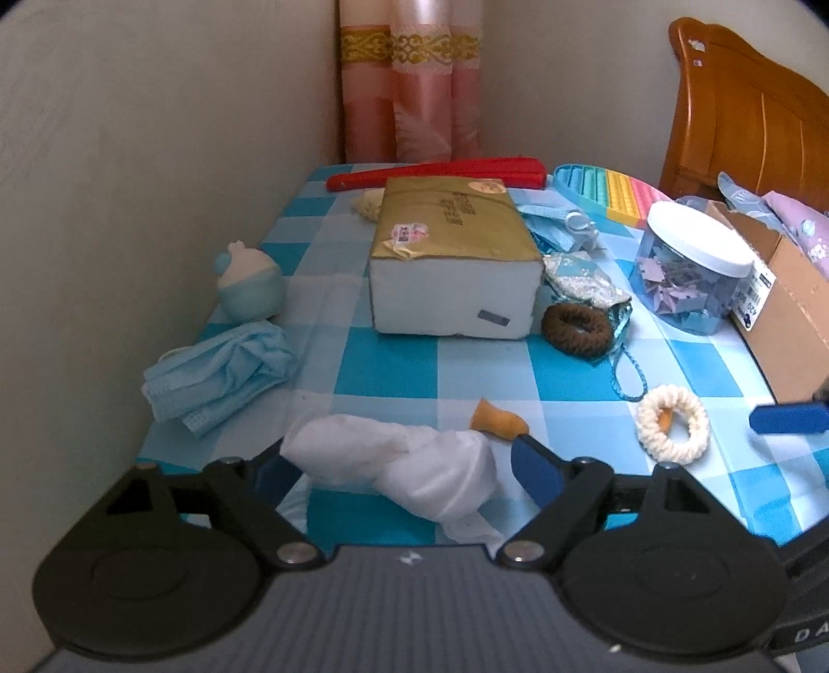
Q: Taking the camera as the origin, where is the brown scrunchie? Express it as x, y, z in m along x right, y down, z forward.
A: (0.101, -0.012, 0.223)
Q: Estimate the offset from the camera to the gold tissue pack in m, expressed along x right, y down, z forward.
A: (0.021, -0.047, 0.198)
Q: Using the camera axes x right, y down, z forward, what are the x, y, z coordinates of the orange foam earplug in m?
A: (0.041, 0.035, 0.178)
Q: If the camera's axes are x right, y down, z forward, what are the coordinates of the blue face mask relative to the camera, in m?
A: (-0.098, 0.013, 0.179)
